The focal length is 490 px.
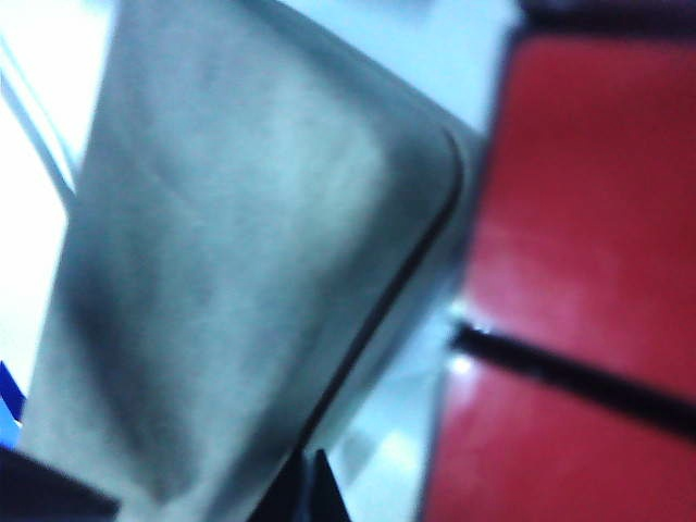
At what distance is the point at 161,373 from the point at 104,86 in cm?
5.6

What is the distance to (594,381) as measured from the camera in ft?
0.256

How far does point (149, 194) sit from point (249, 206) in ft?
0.079

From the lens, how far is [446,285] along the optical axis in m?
0.090

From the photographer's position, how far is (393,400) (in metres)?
0.105

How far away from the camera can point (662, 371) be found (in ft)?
0.235

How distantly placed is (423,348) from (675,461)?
44mm

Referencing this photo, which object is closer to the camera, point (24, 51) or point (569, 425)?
point (569, 425)

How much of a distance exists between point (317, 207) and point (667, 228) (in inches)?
1.91

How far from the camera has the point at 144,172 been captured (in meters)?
0.092

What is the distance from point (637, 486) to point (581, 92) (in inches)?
2.42

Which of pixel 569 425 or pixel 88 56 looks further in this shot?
pixel 88 56

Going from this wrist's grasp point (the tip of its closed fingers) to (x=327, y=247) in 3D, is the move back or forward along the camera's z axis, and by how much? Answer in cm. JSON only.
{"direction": "back", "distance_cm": 2.0}

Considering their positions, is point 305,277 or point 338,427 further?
point 338,427

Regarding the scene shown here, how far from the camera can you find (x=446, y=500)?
0.102 metres

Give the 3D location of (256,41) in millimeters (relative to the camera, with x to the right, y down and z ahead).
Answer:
(-15, -33, 76)

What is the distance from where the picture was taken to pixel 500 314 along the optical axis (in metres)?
0.084

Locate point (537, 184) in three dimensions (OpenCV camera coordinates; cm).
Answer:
(2.8, -1.2, 7.6)

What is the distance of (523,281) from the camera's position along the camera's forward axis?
0.263 feet

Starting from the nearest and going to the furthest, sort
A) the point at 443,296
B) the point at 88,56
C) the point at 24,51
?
the point at 443,296 < the point at 88,56 < the point at 24,51

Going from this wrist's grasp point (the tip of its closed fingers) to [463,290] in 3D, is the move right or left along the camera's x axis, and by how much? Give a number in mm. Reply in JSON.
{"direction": "right", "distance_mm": 28}

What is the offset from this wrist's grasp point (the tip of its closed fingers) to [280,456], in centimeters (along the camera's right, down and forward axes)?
(-0.6, 0.1, 0.1)

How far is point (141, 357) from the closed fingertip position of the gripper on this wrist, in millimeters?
38

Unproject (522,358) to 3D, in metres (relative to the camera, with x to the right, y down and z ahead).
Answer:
(0.029, 0.017, 0.085)

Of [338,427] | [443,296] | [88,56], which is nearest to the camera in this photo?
[443,296]

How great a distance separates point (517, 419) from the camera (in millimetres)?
88

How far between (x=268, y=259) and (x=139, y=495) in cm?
6.5
